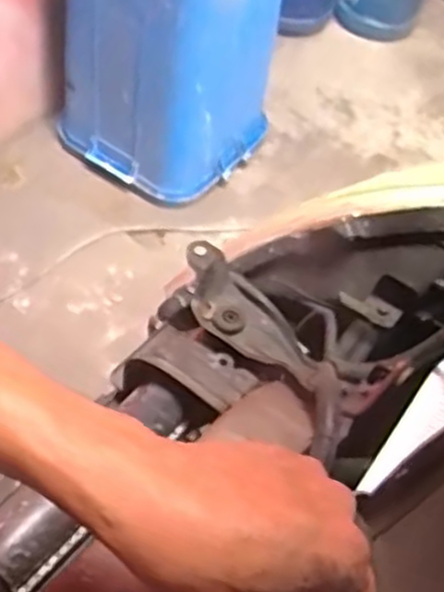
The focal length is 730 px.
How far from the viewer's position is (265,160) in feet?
6.376

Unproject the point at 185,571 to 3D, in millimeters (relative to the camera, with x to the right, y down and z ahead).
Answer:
(-14, 107, 276)

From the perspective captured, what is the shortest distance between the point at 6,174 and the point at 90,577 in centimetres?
153.5

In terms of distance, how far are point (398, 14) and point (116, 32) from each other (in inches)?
37.49

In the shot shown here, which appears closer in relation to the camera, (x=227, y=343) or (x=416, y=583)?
(x=416, y=583)

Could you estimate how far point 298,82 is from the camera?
213.4 centimetres

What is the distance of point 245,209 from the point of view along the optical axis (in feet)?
6.091

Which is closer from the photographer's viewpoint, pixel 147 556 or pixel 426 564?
pixel 147 556

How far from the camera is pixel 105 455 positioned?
0.282 m

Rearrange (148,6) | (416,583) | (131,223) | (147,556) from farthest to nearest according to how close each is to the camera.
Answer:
(131,223) > (148,6) > (416,583) > (147,556)

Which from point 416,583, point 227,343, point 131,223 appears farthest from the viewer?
point 131,223

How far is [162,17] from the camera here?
1493 mm

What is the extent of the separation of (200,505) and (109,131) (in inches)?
62.38

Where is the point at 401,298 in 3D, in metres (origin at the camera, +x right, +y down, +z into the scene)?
(0.143, 0.004, 0.612)

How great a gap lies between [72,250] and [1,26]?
1.664ft

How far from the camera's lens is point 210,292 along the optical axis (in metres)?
0.612

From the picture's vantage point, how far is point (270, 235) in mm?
632

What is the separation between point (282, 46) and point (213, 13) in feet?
2.340

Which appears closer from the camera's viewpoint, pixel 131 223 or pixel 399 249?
pixel 399 249

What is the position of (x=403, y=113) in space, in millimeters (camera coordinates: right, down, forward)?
(499, -502, 2165)

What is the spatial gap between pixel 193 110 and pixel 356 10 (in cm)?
83.7

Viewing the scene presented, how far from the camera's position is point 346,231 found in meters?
0.592

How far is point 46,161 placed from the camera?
1.892 m
